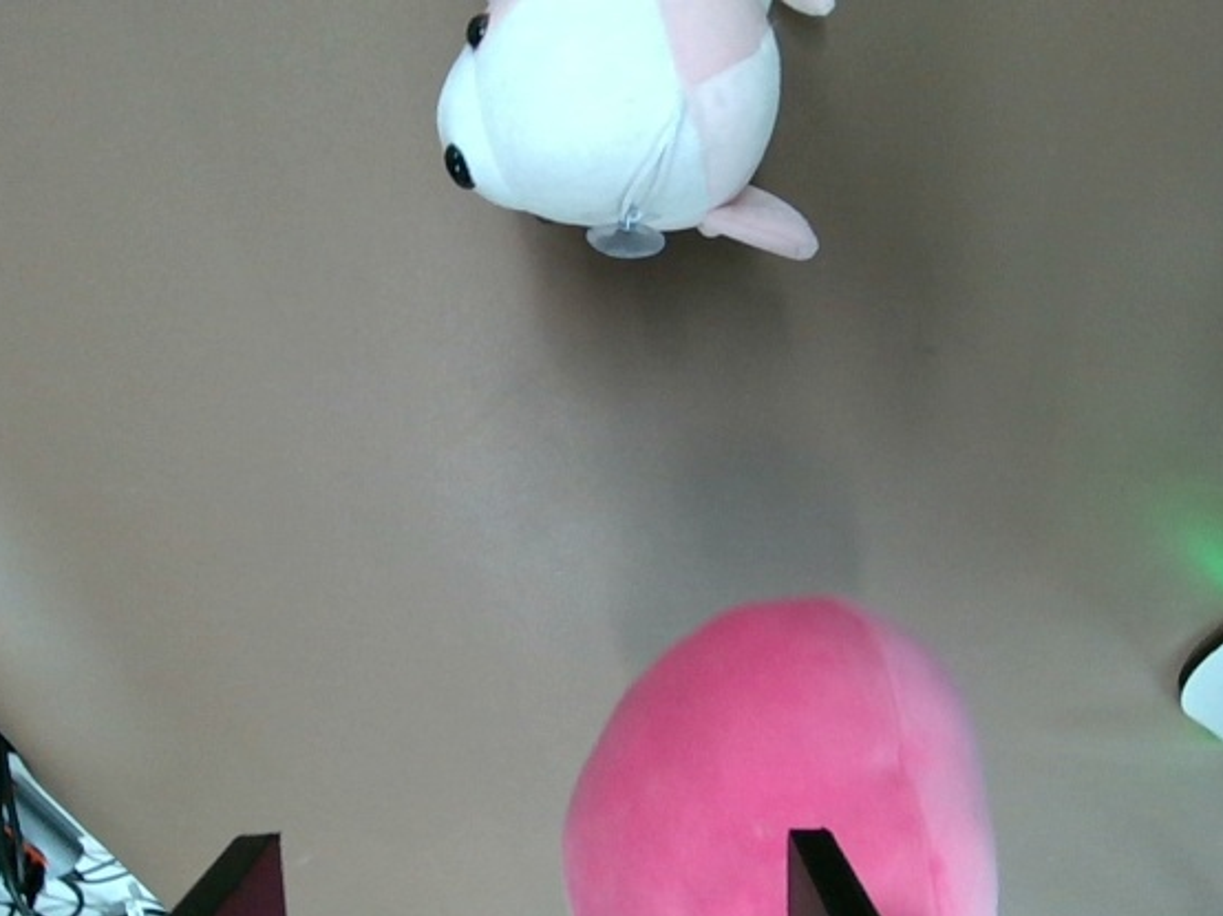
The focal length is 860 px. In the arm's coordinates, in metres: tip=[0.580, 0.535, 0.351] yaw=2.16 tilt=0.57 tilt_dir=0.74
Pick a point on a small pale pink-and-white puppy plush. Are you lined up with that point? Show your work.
Small pale pink-and-white puppy plush: pixel (603, 115)
Where the gripper would land: (498, 232)
Error right in the picture ≈ 0.034 m
Error up in the picture ≈ 0.088 m
Picture right, in the arm's axes = (cos(yaw), sin(yaw)) = (cos(2.16), sin(2.16)) = (-0.556, 0.831)
Picture up, in the arm's axes = (-sin(yaw), cos(yaw)) = (-0.831, -0.556)
Move = error right × picture right + error up × picture up = 0.034 × (-0.556, 0.831) + 0.088 × (-0.831, -0.556) = (-0.092, -0.021) m
Target = tip + move = (0.580, 0.535) + (-0.092, -0.021) = (0.488, 0.514) m
Distance to move = √((-0.092)² + (-0.021)²) = 0.094 m
Lined up (within 0.02 m)? 0.094 ≥ 0.02, so no
